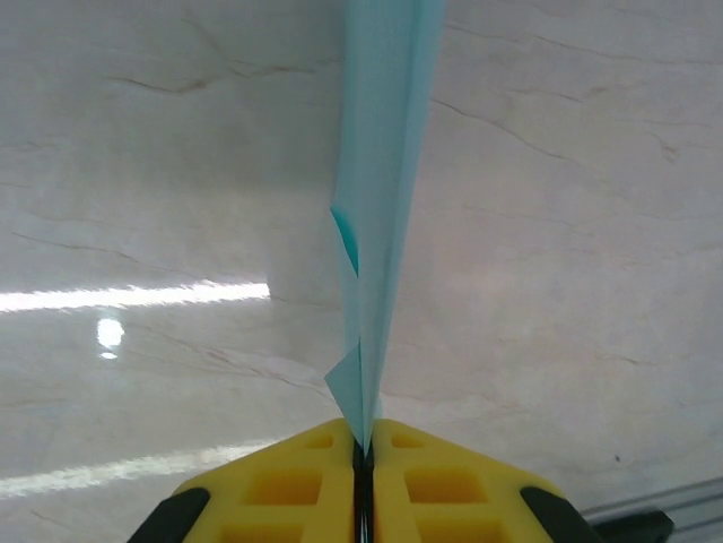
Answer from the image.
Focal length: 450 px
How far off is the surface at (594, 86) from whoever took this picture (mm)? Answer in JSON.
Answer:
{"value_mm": 162}
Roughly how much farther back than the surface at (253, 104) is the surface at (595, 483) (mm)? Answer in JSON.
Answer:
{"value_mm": 146}
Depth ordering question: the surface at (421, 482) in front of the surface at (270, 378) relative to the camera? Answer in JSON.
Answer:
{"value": true}
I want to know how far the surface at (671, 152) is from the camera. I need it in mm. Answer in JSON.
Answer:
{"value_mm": 185}
